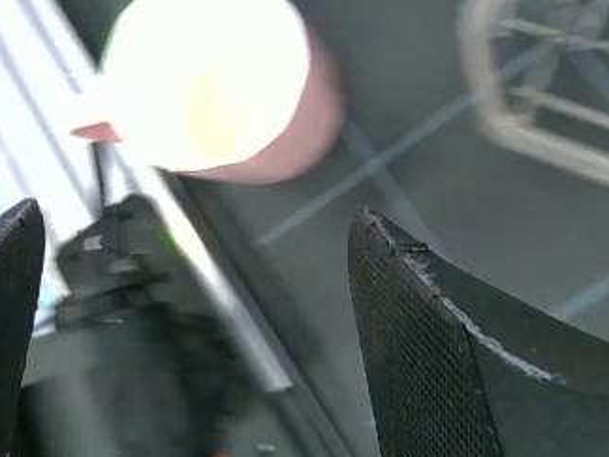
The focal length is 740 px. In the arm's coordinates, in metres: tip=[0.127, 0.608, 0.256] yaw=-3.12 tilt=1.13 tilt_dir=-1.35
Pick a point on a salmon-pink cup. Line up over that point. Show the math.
Salmon-pink cup: pixel (215, 87)
Going straight down, the gripper lands at: (380, 267)
Error right in the image ~ -0.042 m
Error up in the image ~ 0.064 m
Image right, in the arm's axes = (cos(yaw), sin(yaw)) = (cos(-3.12), sin(-3.12)) = (-1.000, -0.022)
Image up, in the arm's axes = (-sin(yaw), cos(yaw)) = (0.022, -1.000)
Move = error right * image right + error up * image up = -0.042 * (-1.000, -0.022) + 0.064 * (0.022, -1.000) = (0.043, -0.063) m
New position = tip + move = (0.127, 0.608) + (0.043, -0.063) = (0.170, 0.545) m
Distance to move = sqrt(0.043**2 + (-0.063)**2) = 0.076 m
Lined up already (within 0.02 m)? 0.076 >= 0.02, so no
